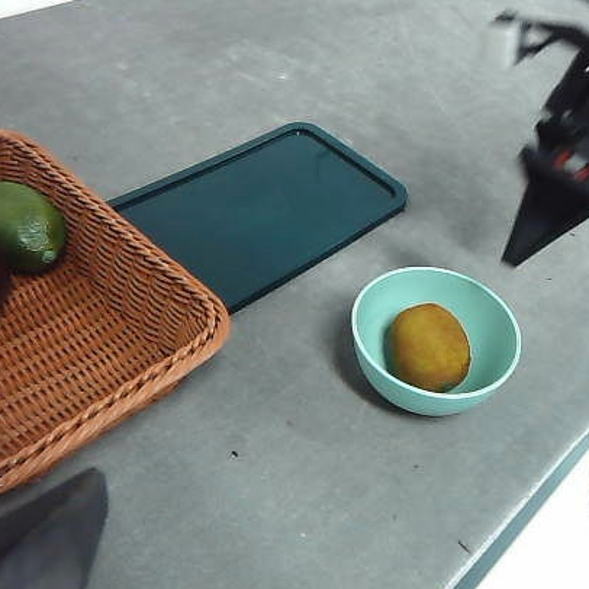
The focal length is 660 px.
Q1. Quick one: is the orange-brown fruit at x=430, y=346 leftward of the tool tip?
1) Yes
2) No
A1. 2

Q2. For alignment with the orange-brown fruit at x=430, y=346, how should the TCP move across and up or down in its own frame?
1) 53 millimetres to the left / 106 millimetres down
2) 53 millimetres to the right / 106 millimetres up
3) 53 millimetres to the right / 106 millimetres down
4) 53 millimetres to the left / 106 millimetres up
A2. 3

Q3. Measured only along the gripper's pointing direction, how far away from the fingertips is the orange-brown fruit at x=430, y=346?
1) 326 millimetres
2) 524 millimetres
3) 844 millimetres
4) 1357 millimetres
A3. 1

